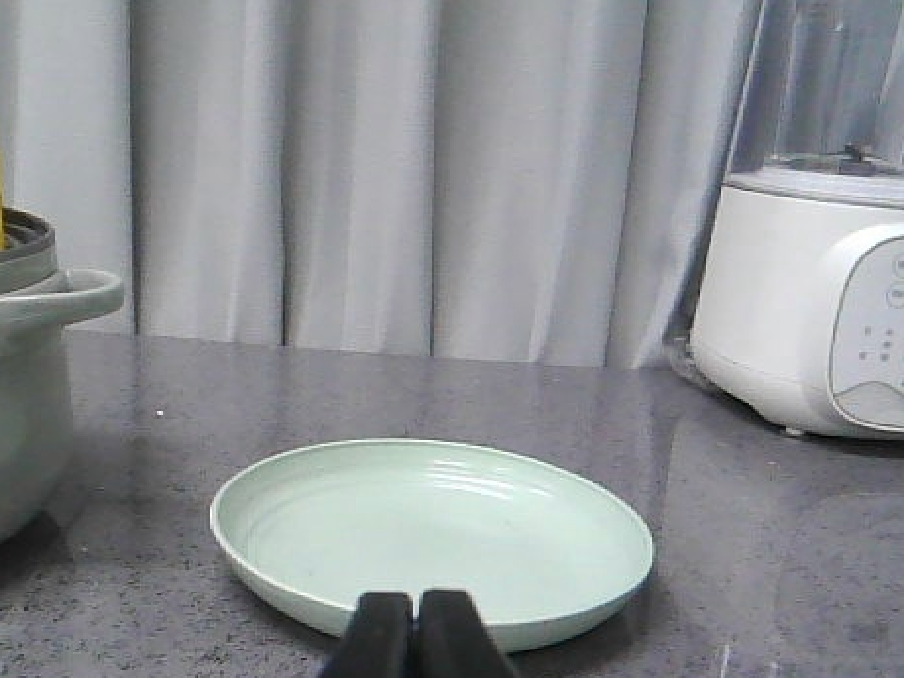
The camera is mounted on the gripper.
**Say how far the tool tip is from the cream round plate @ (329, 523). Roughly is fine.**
355 millimeters.

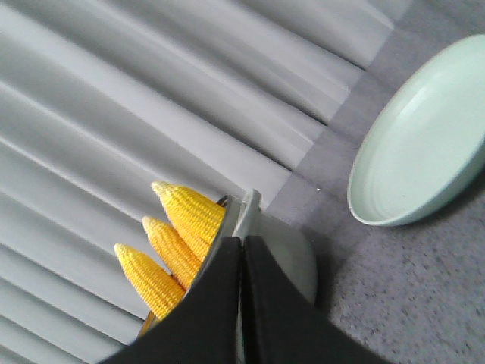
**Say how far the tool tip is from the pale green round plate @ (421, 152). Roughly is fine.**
314 millimeters.

